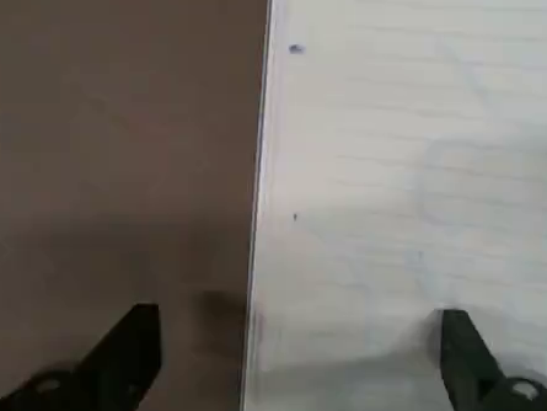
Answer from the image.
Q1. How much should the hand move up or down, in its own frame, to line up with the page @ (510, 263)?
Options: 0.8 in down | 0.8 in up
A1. 0.8 in up

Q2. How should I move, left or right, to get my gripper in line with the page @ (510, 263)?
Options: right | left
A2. right

